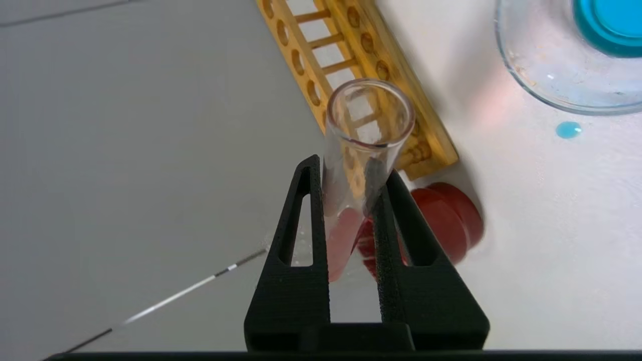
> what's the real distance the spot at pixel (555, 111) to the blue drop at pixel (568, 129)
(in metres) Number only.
0.013
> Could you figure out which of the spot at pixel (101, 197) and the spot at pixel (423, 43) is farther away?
spot at pixel (101, 197)
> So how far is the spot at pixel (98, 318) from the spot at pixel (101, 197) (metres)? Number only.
0.139
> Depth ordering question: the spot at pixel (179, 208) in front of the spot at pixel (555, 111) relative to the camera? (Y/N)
N.
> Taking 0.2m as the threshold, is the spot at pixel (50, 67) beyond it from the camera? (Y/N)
Y.
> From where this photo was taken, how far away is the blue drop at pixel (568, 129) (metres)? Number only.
0.193
